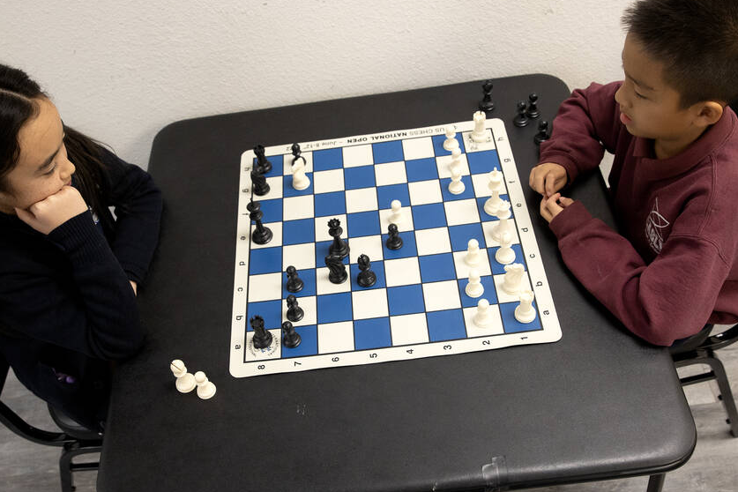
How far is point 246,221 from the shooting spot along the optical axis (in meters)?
1.53

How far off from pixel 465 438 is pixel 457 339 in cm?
19

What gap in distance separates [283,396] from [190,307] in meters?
0.30

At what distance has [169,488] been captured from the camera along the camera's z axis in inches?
43.9

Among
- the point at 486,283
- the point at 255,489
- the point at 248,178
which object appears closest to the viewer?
the point at 255,489

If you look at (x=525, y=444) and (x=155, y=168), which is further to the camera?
(x=155, y=168)

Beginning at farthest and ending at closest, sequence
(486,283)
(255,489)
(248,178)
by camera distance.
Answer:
1. (248,178)
2. (486,283)
3. (255,489)

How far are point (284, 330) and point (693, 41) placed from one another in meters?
0.86

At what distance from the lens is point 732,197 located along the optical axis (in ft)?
4.11

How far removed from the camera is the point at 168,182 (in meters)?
1.66

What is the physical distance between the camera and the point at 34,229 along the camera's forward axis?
1323mm

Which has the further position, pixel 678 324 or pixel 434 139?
pixel 434 139

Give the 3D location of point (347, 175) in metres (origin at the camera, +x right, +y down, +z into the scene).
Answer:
(-0.05, -0.16, 1.60)

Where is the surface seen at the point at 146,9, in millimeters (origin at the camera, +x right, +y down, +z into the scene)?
(-534, -567, 1709)

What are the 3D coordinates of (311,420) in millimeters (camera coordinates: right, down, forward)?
(-97, 294, 1176)

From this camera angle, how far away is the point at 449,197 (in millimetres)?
1516

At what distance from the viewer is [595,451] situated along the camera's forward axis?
1.09m

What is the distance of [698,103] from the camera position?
4.08ft

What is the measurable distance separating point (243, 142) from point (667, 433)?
45.4 inches

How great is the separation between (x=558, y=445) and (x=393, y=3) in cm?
113

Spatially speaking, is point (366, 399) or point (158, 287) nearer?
point (366, 399)

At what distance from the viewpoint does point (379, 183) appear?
157 cm

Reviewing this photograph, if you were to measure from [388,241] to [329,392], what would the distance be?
36 centimetres
